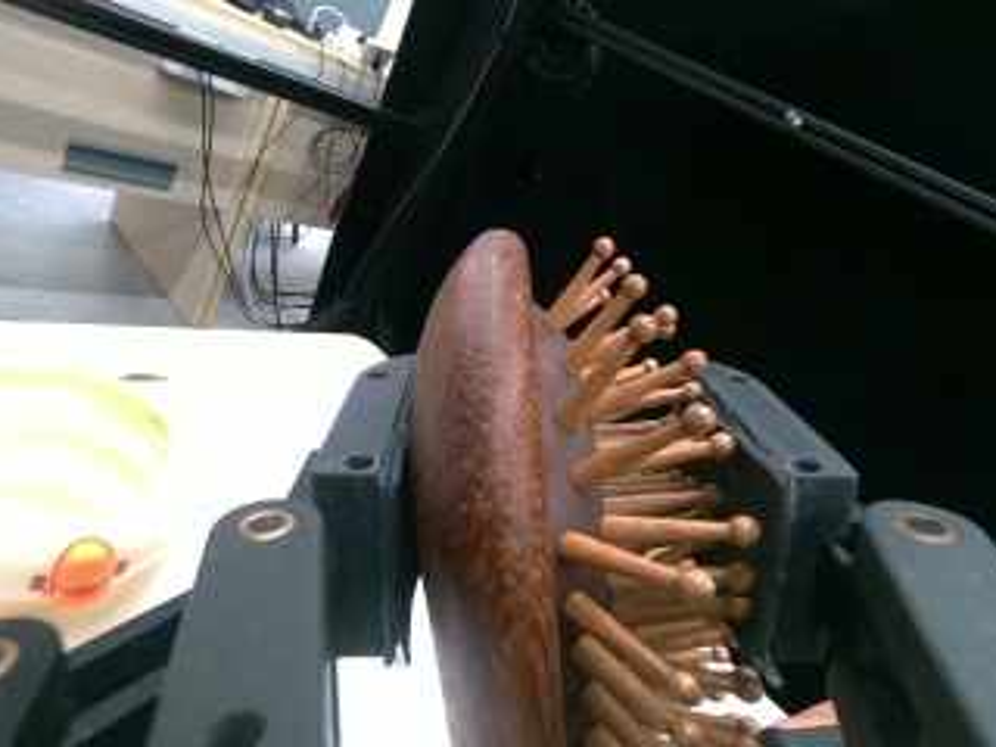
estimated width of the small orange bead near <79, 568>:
18 millimeters
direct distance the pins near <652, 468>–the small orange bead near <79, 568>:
185 millimeters
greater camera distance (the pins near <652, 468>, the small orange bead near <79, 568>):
The small orange bead
